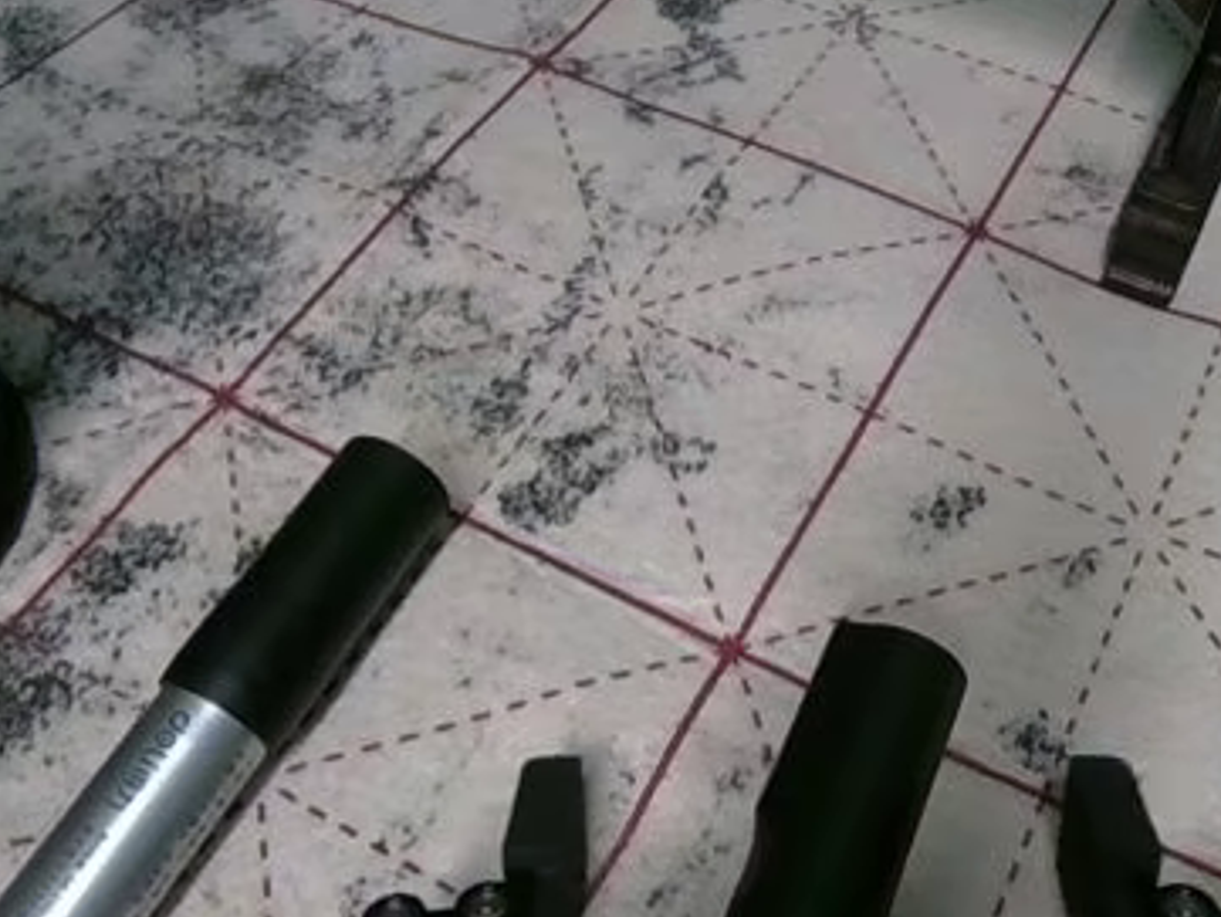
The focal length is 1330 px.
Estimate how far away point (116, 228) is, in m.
0.254
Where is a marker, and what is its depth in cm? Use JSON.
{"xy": [265, 654], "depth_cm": 18.2}
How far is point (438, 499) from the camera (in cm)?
20.4
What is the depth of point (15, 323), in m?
0.239
